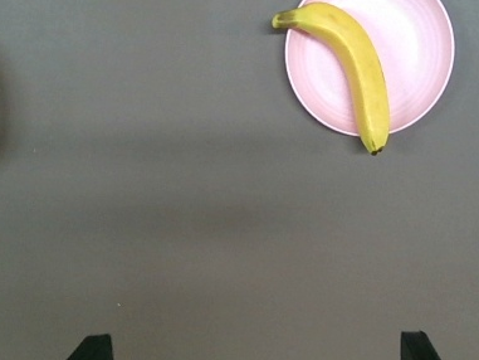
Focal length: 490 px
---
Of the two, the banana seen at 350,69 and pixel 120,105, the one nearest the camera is the banana seen at 350,69.
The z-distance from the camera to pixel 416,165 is 593mm.
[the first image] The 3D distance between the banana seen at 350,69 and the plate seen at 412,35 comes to 90mm.
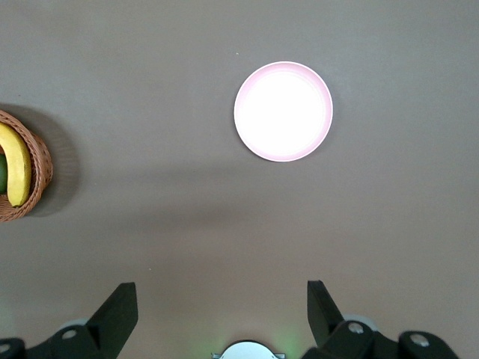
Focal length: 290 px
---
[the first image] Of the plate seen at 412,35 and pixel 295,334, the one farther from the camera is pixel 295,334.
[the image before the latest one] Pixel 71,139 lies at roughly 653mm from the camera.
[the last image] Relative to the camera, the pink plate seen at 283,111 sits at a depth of 591mm.
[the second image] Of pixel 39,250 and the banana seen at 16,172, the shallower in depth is the banana seen at 16,172.
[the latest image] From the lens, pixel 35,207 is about 676mm away.
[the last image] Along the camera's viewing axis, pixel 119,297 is 131mm out.
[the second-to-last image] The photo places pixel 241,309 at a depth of 673mm.
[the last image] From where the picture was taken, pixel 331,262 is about 661mm away.
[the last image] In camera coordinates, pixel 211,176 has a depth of 637mm.
